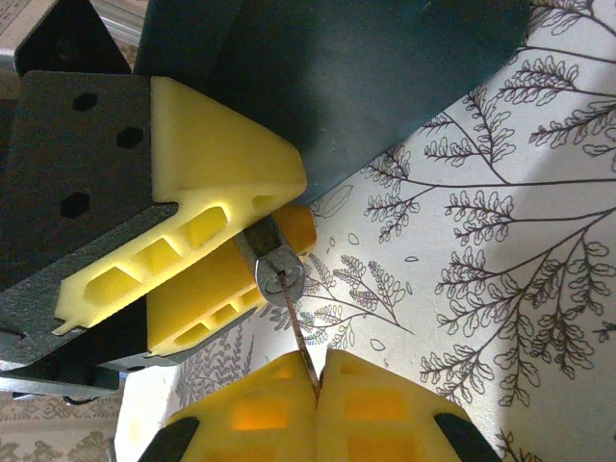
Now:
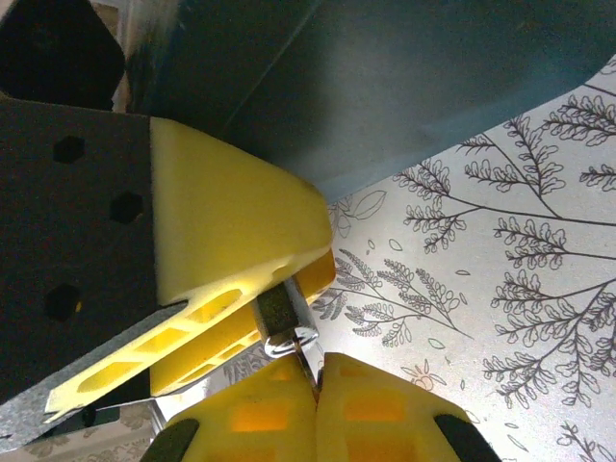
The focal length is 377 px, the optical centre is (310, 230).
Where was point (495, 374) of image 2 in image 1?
[431, 375]
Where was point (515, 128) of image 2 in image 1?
[473, 101]
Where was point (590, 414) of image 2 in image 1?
[528, 415]
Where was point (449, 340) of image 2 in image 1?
[390, 339]
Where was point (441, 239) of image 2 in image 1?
[395, 225]
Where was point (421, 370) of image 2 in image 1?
hidden
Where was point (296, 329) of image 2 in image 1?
moved
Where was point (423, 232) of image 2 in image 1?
[379, 221]
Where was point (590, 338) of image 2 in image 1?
[532, 317]
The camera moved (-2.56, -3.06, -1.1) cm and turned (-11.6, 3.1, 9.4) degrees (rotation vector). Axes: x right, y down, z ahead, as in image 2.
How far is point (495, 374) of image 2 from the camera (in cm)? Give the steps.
Same point in image 1: (431, 375)
Lens distortion: small
Without the rotation = (431, 375) rotated by (11.6, -3.1, -9.4) degrees = (418, 273)
Shift in y = 273 - 374 = -101 px
Pixels from centre = 273 - 230 = 43 px
Depth = (focal length · move down - pixels from centre · move ahead) / shift = (377 · (-3.06) - 43 · (-1.1)) / (-101) = (-1153.62 - (-47.3)) / (-101) = -1106.32 / (-101) = 11.0 cm
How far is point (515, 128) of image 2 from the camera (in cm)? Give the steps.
Same point in image 1: (473, 101)
Lens distortion: small
Without the rotation = (473, 101) rotated by (11.6, -3.1, -9.4) degrees = (433, -14)
Shift in y = -14 - 128 = -142 px
Pixels from centre = -14 - 230 = -244 px
Depth = (focal length · move down - pixels from centre · move ahead) / shift = (377 · (-3.06) - (-244) · (-1.1)) / (-142) = (-1153.62 - 268.4) / (-142) = -1422.02 / (-142) = 10.0 cm
